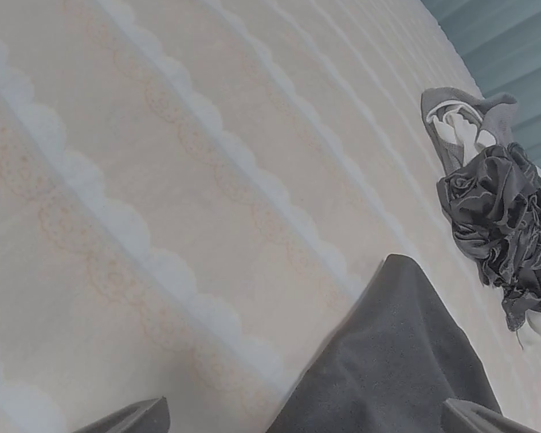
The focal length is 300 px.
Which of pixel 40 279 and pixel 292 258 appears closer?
pixel 40 279

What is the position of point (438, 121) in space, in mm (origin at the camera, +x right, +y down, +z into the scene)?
(215, -131, 351)

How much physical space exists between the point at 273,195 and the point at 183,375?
10.5 cm

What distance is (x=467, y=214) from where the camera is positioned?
11.69 inches

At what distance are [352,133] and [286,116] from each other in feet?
0.23

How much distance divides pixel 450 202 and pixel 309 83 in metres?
0.20

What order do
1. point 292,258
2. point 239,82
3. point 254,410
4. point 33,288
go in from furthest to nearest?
point 239,82, point 292,258, point 254,410, point 33,288

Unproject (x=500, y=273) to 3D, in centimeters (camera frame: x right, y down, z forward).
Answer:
(29.2, 6.4, 30.9)

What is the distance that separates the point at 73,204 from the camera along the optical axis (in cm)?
11.1

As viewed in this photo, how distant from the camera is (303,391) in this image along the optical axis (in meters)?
0.12

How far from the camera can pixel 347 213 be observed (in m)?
0.20

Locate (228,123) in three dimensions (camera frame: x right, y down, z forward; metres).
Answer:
(-0.024, -0.054, 0.172)

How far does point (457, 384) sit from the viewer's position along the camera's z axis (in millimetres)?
169

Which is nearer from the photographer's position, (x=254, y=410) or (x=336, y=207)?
(x=254, y=410)

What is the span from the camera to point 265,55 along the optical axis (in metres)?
0.21

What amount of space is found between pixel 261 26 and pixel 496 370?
464 mm

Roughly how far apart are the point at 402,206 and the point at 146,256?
0.21 m

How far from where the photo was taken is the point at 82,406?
0.08 metres

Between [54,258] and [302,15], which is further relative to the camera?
[302,15]

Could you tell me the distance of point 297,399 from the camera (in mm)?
122

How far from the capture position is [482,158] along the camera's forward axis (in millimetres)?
307

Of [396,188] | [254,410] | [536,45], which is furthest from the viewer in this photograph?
[536,45]
